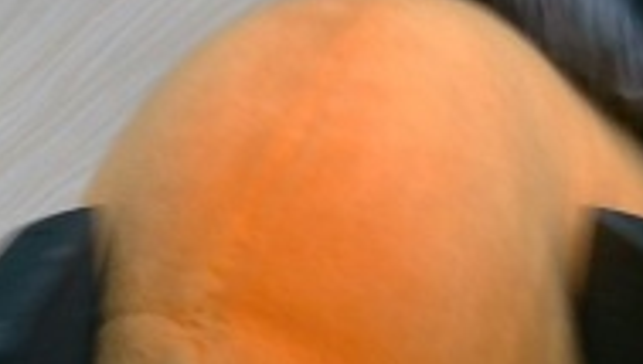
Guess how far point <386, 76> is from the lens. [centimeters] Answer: Somewhere near 9.1cm.
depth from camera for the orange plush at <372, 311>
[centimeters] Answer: Depth: 8.0cm.
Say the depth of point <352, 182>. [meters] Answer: Depth: 0.084m.
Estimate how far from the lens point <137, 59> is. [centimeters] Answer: 31.5cm, roughly.
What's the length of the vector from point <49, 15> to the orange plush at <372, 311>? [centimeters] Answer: My estimate is 30.9cm.
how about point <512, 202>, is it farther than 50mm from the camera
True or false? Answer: true
